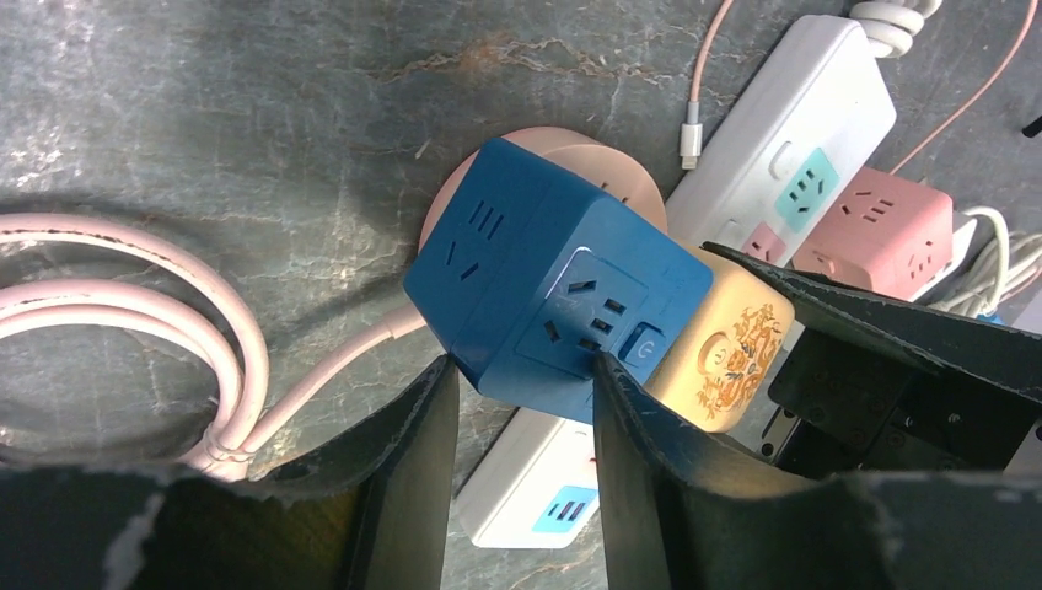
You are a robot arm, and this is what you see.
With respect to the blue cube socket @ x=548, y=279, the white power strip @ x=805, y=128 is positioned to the right in the frame.
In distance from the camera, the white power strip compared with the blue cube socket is farther.
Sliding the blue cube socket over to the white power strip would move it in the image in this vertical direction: up.
